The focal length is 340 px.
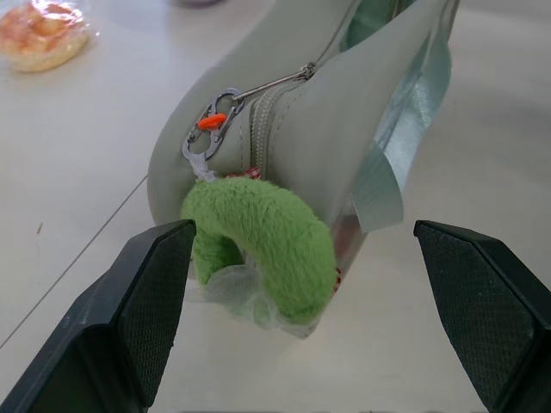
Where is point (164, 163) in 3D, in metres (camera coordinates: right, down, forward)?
(-0.043, -0.017, 0.129)

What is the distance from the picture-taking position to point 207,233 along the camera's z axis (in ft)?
0.405

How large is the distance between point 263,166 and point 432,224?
0.196ft

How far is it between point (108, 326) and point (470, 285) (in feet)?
0.245

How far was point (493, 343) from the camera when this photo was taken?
0.222 ft

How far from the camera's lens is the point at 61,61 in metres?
0.407

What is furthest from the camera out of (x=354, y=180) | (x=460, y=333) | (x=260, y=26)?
(x=260, y=26)

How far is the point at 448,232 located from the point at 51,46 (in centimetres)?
48.0

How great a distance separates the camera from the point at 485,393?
7.0 centimetres

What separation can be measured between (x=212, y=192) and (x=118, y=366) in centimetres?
6.3

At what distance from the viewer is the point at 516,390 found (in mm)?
62

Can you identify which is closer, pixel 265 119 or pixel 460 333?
pixel 460 333

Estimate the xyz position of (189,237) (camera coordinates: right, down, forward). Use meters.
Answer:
(-0.024, 0.008, 0.095)

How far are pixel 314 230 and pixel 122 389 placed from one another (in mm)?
60

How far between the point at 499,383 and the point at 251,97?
0.389 ft

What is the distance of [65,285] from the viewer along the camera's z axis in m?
0.268

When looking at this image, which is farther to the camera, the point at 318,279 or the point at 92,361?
the point at 318,279

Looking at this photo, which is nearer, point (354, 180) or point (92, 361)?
point (92, 361)

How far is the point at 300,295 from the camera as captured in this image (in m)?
0.099

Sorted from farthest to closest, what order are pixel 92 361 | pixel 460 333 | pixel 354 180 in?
1. pixel 354 180
2. pixel 460 333
3. pixel 92 361

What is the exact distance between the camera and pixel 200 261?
131 mm

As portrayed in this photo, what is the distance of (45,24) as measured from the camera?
402 millimetres

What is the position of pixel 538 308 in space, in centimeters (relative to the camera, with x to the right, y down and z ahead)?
(4.7, 1.8, 6.0)
